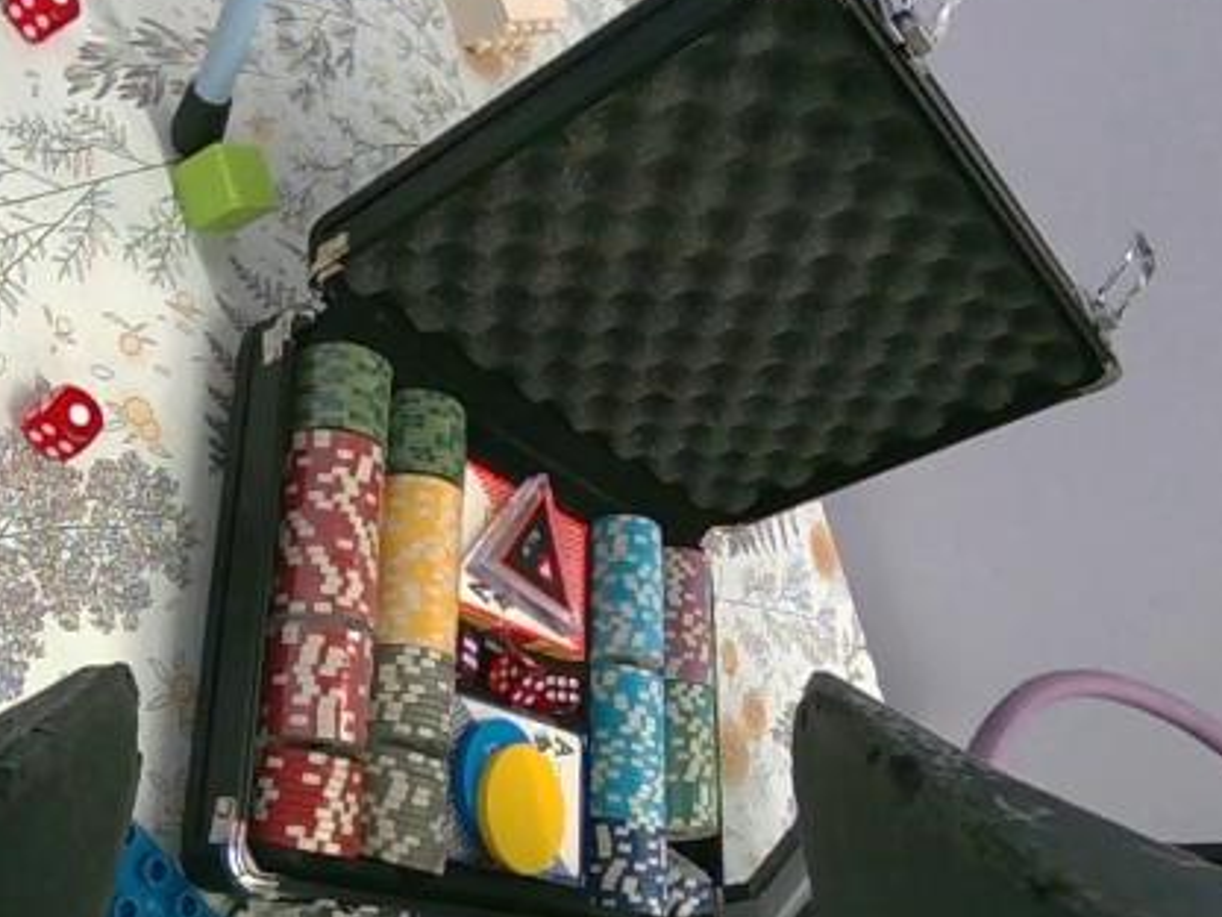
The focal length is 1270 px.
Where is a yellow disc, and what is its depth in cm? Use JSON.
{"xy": [524, 786], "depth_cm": 48.1}
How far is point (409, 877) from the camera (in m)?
0.424
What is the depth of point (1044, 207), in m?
0.788
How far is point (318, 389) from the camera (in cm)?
44.5
